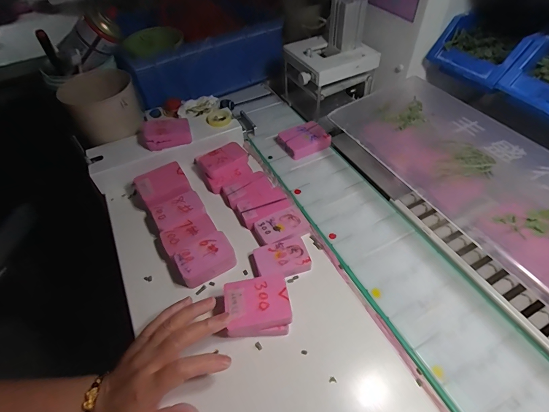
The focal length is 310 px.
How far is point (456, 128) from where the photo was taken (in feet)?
1.370

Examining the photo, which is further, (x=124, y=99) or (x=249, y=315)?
(x=124, y=99)

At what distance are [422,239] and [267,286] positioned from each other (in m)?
0.224

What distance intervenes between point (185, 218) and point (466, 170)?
0.365 metres

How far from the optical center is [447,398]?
12.18 inches

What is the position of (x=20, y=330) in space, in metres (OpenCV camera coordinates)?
(-0.812, 0.399, 1.004)

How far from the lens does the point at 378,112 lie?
46.3 centimetres

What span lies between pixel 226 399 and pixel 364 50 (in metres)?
0.580

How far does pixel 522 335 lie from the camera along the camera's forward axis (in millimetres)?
340

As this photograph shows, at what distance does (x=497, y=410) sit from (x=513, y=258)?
18.7 cm

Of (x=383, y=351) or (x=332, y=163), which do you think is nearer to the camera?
(x=383, y=351)

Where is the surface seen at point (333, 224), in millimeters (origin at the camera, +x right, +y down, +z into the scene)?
(85, 26, 448)

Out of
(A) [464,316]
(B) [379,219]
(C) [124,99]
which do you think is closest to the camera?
(A) [464,316]

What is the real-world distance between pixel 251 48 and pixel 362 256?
49.9cm

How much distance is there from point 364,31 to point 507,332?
1.639ft

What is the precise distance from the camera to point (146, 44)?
0.655 m

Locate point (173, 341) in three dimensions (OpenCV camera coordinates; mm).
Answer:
(-100, 134, 311)

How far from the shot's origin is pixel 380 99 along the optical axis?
47.7 centimetres

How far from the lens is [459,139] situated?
0.403 meters

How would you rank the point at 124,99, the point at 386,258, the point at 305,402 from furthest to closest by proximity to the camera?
the point at 124,99, the point at 386,258, the point at 305,402

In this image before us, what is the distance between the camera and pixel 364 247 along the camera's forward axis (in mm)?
419

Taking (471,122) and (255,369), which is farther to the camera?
(471,122)

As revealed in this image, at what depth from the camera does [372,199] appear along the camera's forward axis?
474mm
